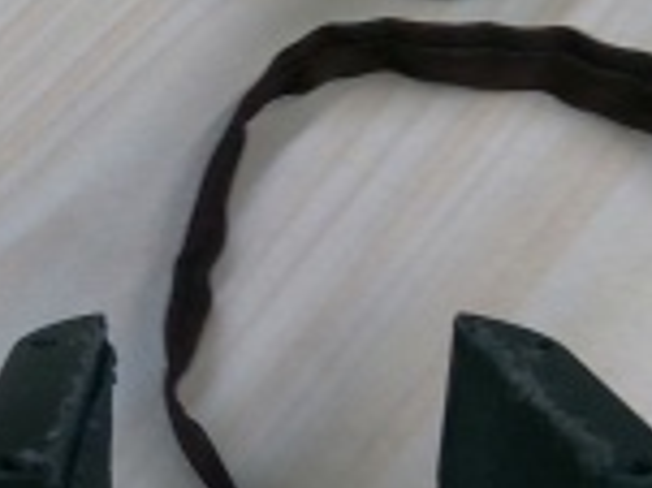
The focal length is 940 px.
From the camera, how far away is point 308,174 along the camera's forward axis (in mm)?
161

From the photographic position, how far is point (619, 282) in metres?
0.16

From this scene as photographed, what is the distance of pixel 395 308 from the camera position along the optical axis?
0.503 feet

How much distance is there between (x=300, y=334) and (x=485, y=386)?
6.0cm

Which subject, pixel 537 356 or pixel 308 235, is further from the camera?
pixel 308 235

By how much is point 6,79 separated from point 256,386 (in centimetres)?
7.2

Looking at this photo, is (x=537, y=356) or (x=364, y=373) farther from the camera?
(x=364, y=373)

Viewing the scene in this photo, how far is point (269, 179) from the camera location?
16.0 cm

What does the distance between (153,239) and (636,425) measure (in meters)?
0.09

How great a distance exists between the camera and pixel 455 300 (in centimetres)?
15.5

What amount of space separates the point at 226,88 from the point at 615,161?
0.217 feet

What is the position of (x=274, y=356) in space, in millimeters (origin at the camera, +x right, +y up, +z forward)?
(-9, -18, 150)

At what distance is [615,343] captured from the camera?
0.502 feet

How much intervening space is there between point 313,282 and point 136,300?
0.096 ft

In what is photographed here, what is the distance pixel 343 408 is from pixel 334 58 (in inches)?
2.35

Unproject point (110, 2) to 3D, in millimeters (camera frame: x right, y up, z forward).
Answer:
(-40, 44, 171)

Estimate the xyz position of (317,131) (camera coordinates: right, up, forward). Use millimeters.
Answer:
(-2, 19, 164)

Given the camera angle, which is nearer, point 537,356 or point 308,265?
point 537,356

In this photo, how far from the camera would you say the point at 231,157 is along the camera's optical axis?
0.16 meters

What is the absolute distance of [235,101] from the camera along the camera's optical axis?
165mm

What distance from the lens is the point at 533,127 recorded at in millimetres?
165
